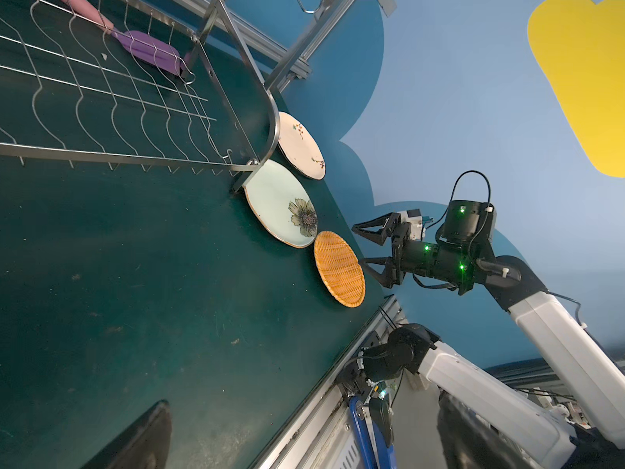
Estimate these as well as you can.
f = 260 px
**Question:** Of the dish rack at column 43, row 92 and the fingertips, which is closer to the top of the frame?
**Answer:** the dish rack at column 43, row 92

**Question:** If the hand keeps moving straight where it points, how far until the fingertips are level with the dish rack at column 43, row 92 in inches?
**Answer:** 11.5 inches

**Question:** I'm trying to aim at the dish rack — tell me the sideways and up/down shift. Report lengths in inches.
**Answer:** left 11.7 inches, up 4.5 inches

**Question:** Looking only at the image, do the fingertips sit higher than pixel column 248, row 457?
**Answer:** yes

